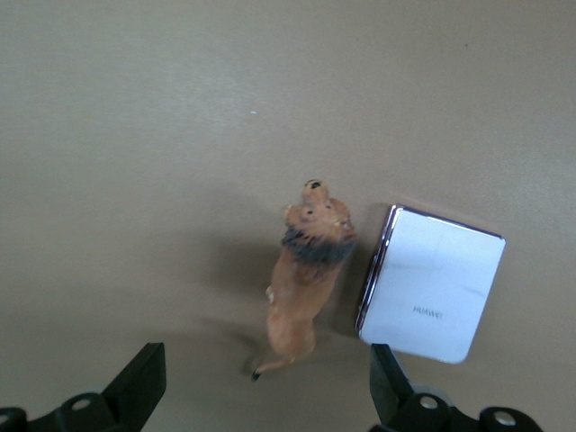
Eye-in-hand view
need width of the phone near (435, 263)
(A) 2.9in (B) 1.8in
A
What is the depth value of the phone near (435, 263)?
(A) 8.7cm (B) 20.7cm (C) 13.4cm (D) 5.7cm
B
